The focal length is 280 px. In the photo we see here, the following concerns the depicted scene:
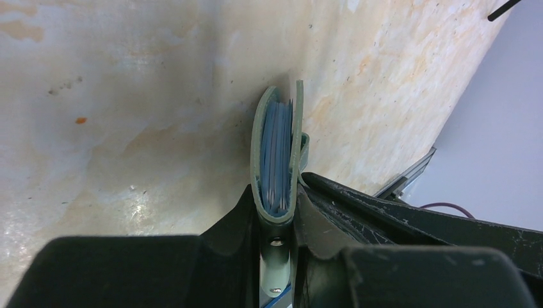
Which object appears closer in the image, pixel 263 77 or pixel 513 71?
pixel 263 77

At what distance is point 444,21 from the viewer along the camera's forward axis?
275 millimetres

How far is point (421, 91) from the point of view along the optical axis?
0.34 m

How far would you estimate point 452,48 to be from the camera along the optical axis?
347 millimetres

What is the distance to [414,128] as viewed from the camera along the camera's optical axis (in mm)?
421

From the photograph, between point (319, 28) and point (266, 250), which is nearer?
point (266, 250)

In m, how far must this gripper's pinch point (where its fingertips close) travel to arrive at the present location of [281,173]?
0.05

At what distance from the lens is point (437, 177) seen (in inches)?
28.37

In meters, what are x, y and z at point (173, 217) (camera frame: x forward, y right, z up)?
(0.135, -0.050, -0.031)

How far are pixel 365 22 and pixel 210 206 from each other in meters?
0.14

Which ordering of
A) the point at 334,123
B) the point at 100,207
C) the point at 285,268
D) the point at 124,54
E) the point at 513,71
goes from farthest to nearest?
the point at 513,71 → the point at 334,123 → the point at 285,268 → the point at 100,207 → the point at 124,54

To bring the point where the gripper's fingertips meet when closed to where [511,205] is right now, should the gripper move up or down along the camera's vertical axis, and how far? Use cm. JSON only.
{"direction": "down", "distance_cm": 9.5}

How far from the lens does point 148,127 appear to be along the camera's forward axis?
0.10 m

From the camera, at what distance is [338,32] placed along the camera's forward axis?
6.15 inches

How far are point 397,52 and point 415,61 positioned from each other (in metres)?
0.05

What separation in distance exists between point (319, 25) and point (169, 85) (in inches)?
3.34

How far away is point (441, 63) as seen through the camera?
0.34 metres

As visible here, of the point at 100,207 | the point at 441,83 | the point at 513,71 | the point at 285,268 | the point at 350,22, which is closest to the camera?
the point at 100,207

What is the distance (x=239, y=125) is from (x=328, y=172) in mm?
139

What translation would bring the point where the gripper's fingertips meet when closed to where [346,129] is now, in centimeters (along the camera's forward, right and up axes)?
(8.4, 5.9, 4.0)

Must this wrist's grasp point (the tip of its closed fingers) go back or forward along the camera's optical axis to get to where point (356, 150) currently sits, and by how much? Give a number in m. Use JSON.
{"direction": "forward", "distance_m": 0.129}

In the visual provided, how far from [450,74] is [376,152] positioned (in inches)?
7.71

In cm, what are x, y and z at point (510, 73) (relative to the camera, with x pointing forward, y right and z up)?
(55.8, 47.8, 16.4)

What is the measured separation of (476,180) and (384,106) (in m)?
0.54

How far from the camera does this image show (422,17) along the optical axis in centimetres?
23.2

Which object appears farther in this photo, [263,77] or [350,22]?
[350,22]

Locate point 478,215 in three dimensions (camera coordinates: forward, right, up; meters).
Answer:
(0.667, 0.492, -0.149)
